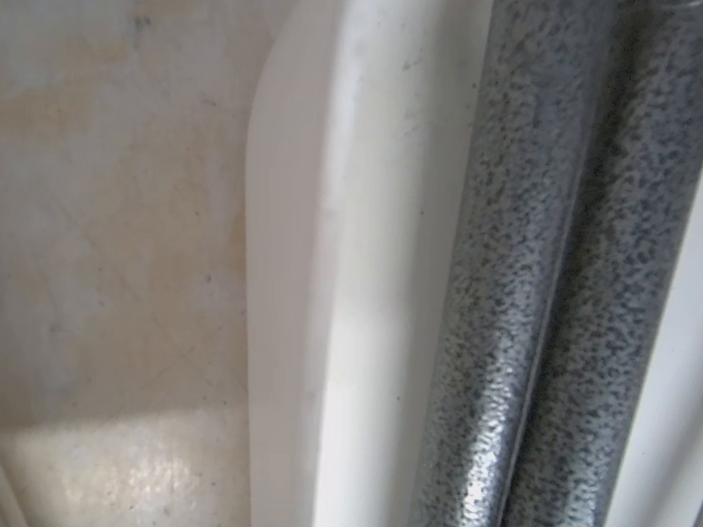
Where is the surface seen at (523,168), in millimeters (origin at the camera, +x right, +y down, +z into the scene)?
(31, -16, 97)

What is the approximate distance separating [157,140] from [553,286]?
0.090 metres

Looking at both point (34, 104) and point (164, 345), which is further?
point (164, 345)

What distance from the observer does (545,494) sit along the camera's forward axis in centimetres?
10.8

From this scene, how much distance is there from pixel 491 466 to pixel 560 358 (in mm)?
27

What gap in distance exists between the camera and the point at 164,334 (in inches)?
4.37

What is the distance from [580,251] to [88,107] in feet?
0.350

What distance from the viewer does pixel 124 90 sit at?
99 mm

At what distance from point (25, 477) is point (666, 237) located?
0.491 ft

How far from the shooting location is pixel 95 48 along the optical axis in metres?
0.096

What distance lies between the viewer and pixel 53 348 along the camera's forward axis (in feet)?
0.325

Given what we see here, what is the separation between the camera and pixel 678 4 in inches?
3.80

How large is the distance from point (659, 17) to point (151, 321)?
0.115 m

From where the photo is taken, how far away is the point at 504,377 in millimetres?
108

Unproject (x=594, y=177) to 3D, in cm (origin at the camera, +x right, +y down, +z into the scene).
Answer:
(4.4, -1.4, 10.2)

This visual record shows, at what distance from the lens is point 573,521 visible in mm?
106

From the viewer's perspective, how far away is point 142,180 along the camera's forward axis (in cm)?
10.4

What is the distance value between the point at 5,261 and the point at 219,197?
51 mm

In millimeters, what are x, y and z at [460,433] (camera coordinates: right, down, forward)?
(24, 37, 110)
